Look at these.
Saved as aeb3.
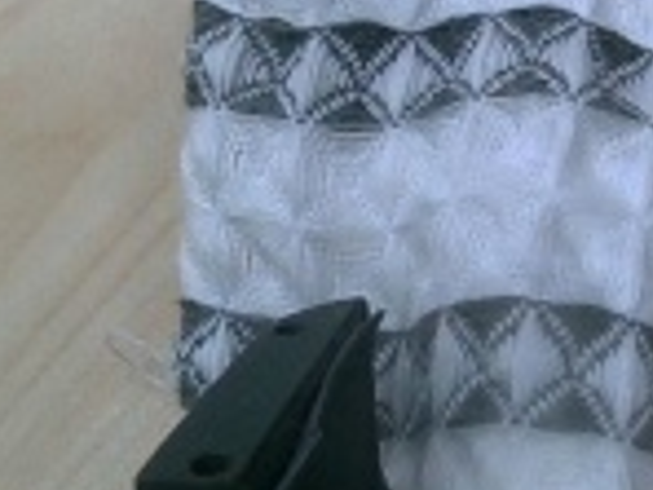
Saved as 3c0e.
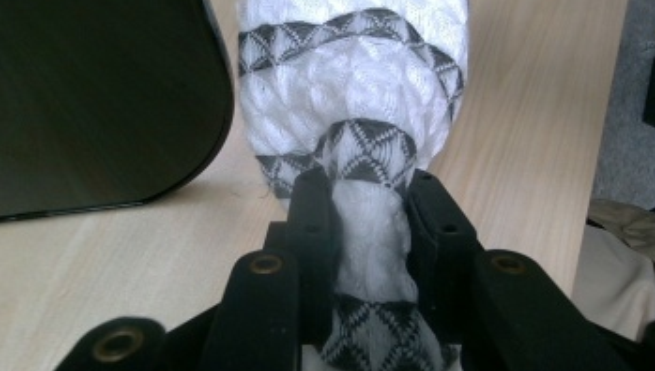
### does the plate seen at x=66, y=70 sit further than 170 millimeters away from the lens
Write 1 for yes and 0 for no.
0

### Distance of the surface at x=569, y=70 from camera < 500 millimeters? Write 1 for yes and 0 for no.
1

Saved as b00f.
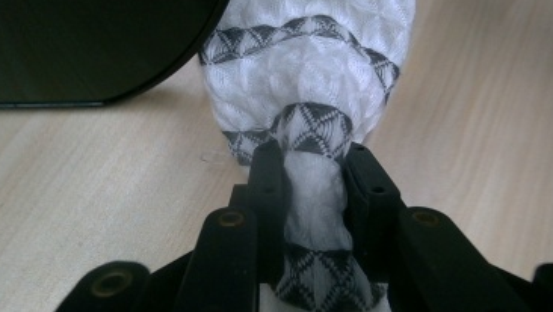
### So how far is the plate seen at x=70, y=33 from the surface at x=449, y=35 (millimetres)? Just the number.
168

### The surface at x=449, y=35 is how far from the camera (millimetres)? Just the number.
166

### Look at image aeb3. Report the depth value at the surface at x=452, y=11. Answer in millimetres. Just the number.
114

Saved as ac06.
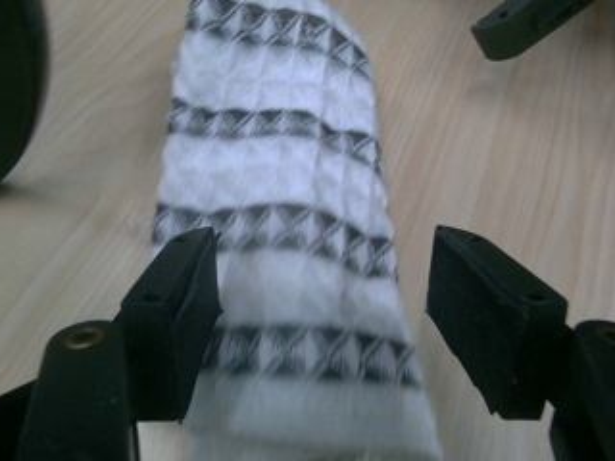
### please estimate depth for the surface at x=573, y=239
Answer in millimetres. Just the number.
154

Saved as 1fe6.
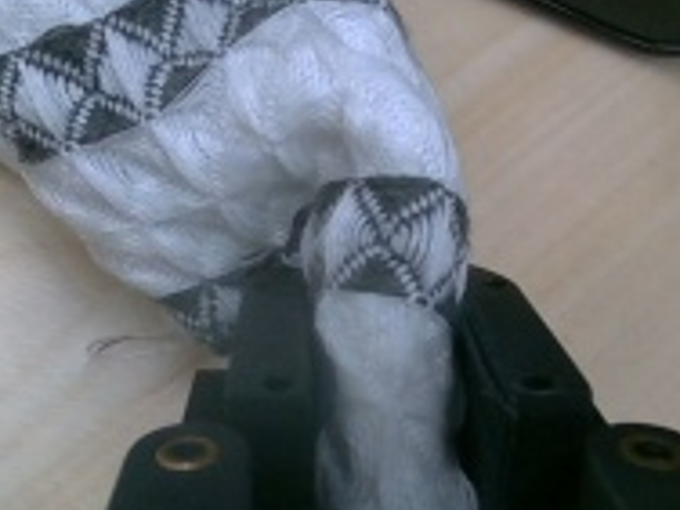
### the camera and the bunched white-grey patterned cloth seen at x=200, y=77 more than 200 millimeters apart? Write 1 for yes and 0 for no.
0

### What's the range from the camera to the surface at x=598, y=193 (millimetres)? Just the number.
148

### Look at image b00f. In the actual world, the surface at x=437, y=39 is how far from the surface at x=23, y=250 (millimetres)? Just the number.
198

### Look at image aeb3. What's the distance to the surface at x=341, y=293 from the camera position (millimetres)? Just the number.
109

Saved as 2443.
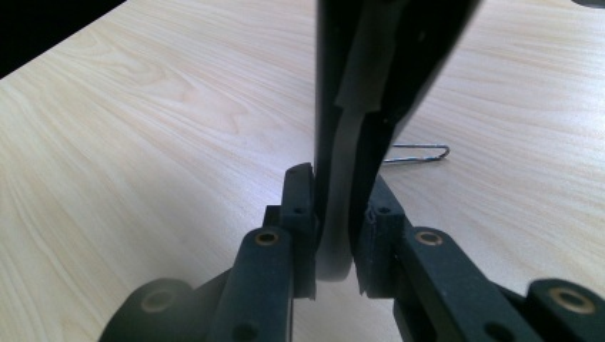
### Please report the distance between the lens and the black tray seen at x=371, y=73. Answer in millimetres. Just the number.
50

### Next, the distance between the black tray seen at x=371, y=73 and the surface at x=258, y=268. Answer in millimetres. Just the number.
42

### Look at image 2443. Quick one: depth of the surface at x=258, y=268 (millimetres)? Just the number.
62

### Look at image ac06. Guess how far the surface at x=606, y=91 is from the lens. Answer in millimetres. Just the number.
191

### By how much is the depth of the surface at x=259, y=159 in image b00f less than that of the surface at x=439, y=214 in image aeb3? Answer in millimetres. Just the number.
24

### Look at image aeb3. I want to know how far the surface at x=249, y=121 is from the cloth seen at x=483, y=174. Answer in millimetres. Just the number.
29

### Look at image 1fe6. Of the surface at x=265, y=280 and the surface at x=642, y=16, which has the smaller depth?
surface at x=265, y=280

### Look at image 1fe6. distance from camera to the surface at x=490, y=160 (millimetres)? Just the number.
143

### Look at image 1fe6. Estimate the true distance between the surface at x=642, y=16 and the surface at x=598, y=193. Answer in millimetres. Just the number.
33

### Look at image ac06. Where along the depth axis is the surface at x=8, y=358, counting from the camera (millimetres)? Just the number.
117

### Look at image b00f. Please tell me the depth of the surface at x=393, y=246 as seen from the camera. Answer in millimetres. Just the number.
69

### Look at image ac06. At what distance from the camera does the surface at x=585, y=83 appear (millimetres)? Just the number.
192

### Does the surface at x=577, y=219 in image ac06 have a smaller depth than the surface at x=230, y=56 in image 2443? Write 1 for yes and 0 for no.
1

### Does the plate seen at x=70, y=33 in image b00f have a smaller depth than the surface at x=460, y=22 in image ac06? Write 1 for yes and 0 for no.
1

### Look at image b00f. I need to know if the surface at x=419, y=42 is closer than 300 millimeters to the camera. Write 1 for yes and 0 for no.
1

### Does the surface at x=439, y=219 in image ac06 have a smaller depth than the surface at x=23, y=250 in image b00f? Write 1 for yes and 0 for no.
0

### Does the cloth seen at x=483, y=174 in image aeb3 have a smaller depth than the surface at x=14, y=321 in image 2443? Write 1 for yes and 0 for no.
1

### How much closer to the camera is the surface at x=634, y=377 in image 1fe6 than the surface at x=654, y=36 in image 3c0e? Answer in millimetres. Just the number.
969

